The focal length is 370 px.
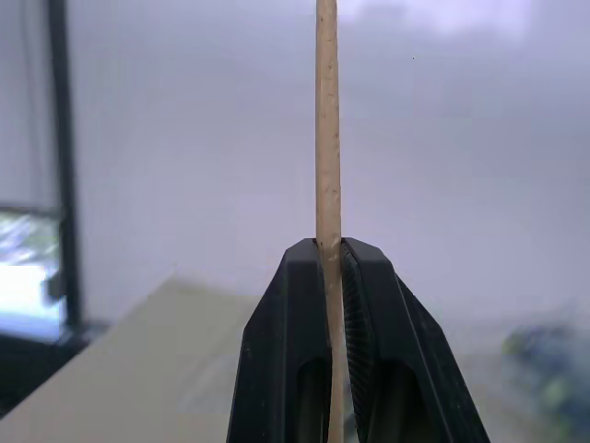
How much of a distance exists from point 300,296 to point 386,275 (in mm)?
18

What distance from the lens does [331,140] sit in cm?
10.0

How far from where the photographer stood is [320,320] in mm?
64

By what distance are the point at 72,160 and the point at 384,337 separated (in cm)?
87.2

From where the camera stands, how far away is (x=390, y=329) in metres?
0.06

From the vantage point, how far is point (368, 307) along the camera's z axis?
6.7 centimetres

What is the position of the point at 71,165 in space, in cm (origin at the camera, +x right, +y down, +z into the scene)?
(-47.7, -12.5, 77.2)

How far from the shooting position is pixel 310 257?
7.9 centimetres

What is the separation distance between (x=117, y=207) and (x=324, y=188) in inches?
30.55

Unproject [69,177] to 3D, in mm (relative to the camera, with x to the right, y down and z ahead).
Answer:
(-487, -101, 782)

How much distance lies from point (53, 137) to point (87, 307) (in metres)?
0.41

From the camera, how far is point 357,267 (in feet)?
0.25

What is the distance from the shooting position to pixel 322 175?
10.0 cm

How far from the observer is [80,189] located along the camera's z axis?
78.3 centimetres

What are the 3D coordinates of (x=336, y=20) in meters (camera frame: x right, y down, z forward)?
(0.013, -0.061, 0.107)

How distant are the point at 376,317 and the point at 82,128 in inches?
33.07

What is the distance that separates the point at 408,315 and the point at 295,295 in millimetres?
21

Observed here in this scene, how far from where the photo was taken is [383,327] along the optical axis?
0.06 metres
